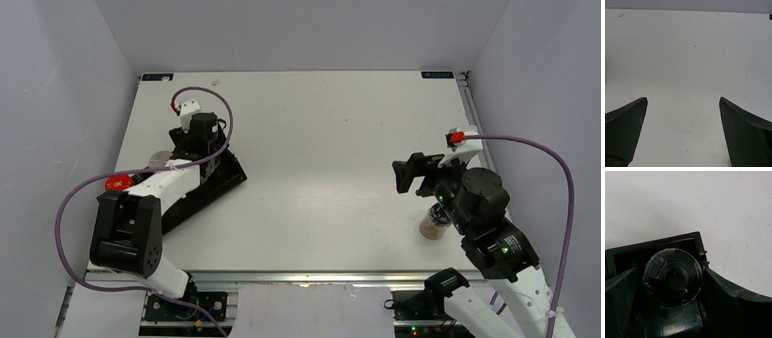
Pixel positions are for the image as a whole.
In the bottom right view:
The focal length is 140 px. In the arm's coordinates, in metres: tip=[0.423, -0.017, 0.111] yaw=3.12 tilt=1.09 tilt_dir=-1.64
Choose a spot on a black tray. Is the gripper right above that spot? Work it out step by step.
Black tray: pixel (653, 242)
Spot straight below the gripper: (670, 271)
Gap right in the image ≈ -0.021 m
Gap up in the image ≈ 0.037 m
Image right, in the arm's axes = (cos(yaw), sin(yaw)) = (cos(3.12), sin(3.12)) = (-1.000, 0.022)
Image up, in the arm's axes = (-sin(yaw), cos(yaw)) = (-0.022, -1.000)
Move = gap right × image right + gap up × image up = -0.021 × (-1.000, 0.022) + 0.037 × (-0.022, -1.000) = (0.020, -0.037) m
Goal = tip + move = (0.423, -0.017) + (0.020, -0.037) = (0.443, -0.054) m
Distance to move = √(0.020² + (-0.037)²) = 0.042 m
Lined up (within 0.02 m)? 0.042 ≥ 0.02, so no
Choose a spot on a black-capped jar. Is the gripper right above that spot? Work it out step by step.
Black-capped jar: pixel (673, 277)
Spot straight below the gripper: (670, 271)
Gap right in the image ≈ 0.001 m
Gap up in the image ≈ -0.007 m
Image right, in the arm's axes = (cos(yaw), sin(yaw)) = (cos(3.12), sin(3.12)) = (-1.000, 0.022)
Image up, in the arm's axes = (-sin(yaw), cos(yaw)) = (-0.022, -1.000)
Move = gap right × image right + gap up × image up = 0.001 × (-1.000, 0.022) + (-0.007) × (-0.022, -1.000) = (-0.001, 0.007) m
Goal = tip + move = (0.423, -0.017) + (-0.001, 0.007) = (0.422, -0.010) m
Distance to move = √((-0.001)² + 0.007²) = 0.007 m
Lined up (within 0.02 m)? 0.007 < 0.02, so yes
